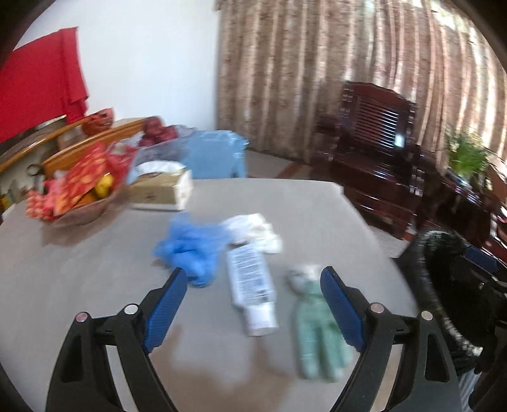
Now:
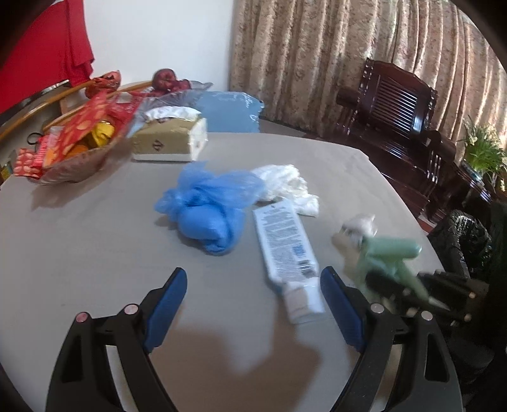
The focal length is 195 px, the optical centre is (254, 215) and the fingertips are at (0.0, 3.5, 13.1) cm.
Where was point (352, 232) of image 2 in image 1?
[298, 275]
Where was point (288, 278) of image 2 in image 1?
[249, 303]
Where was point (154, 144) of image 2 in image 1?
[148, 196]
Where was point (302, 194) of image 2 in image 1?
[265, 236]
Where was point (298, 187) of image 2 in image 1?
[262, 231]
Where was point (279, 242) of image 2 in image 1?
[244, 276]
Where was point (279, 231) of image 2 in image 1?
[244, 268]
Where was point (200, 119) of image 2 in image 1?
[185, 172]
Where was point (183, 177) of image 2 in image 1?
[172, 229]
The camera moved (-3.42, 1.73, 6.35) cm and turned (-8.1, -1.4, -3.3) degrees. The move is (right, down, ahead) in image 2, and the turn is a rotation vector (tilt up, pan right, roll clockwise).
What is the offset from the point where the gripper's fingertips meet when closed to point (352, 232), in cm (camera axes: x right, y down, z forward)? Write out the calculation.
Same point in image 1: (298, 275)
Lens distortion: too large to triangulate
Depth by eye ~ 18.3 cm
Right of the camera ~ 10.2 cm
Down from the camera ~ 1.8 cm
Offset = (right, down, depth) - fingertips = (10.2, 1.8, 18.3) - (0.0, 3.5, 13.1) = (10.2, -1.7, 5.2) cm
Between the fingers? no
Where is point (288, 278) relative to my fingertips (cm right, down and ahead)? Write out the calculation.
Same point in image 1: (249, 303)
Lens distortion: too large to triangulate
Depth by eye ~ 14.9 cm
Right of the camera ~ 2.8 cm
Down from the camera ~ 5.1 cm
Offset = (right, down, depth) - fingertips = (2.8, 5.1, 14.9) - (0.0, 3.5, 13.1) = (2.8, 1.6, 1.8) cm
Between the fingers? no
